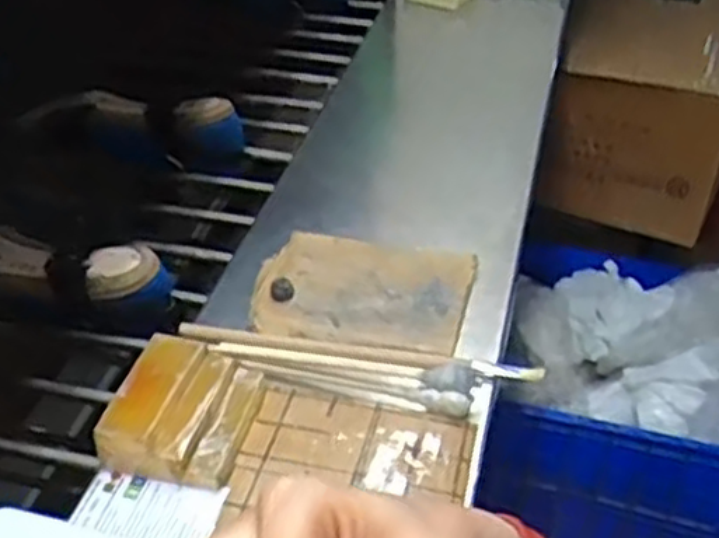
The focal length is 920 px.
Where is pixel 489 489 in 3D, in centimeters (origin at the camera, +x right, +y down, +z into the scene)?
(20.5, 34.6, 143.9)

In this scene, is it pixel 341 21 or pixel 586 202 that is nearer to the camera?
pixel 341 21

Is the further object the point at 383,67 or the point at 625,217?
the point at 625,217

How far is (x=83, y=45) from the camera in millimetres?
1459

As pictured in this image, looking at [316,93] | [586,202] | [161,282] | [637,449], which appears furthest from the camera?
[586,202]

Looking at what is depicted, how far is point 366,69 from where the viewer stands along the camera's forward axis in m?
1.165

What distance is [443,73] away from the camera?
121.5 cm

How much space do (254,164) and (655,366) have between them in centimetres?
72.2

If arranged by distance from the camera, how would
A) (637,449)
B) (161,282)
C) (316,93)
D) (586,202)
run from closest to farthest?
(161,282)
(316,93)
(637,449)
(586,202)

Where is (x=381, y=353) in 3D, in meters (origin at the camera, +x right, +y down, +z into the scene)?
(0.017, 0.063, 0.688)

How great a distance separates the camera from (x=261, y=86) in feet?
3.902

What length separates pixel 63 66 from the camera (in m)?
1.494

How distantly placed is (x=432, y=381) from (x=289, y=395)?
0.335ft

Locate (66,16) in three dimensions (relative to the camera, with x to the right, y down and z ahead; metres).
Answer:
(-0.452, -0.390, 1.440)

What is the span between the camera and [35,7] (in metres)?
1.444

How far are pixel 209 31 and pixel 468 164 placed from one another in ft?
1.694

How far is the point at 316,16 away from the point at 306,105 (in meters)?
0.257

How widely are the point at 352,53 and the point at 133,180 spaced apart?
0.384 metres

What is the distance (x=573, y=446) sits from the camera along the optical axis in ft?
4.407

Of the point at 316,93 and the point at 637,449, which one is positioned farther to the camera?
the point at 637,449

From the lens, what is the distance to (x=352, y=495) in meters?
0.272

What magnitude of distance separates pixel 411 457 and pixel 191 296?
0.974 ft

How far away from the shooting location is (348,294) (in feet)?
2.471
